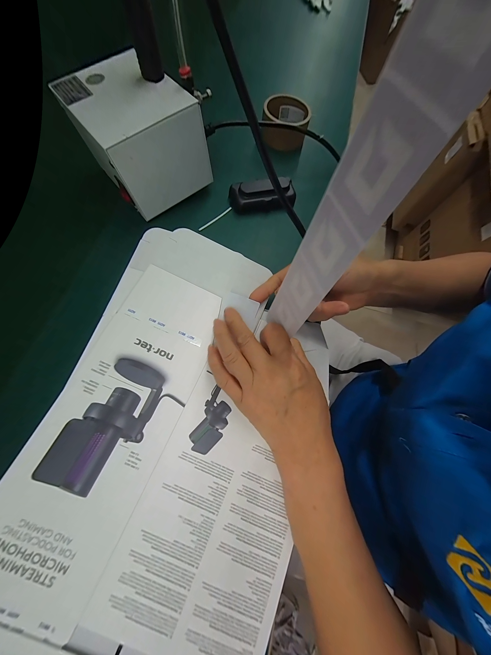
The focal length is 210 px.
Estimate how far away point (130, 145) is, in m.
0.255
